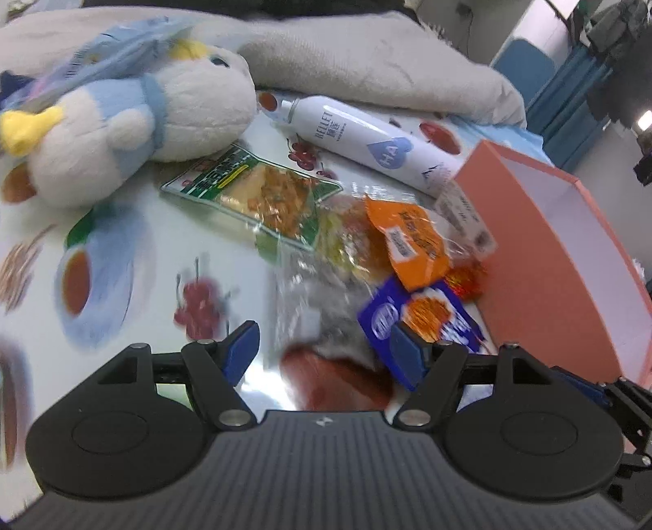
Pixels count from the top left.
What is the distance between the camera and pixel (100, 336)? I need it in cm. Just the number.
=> 15.6
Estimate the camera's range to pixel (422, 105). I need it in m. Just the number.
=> 0.474
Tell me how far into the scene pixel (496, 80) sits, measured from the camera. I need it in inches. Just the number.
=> 22.9
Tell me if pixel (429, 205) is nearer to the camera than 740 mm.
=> yes
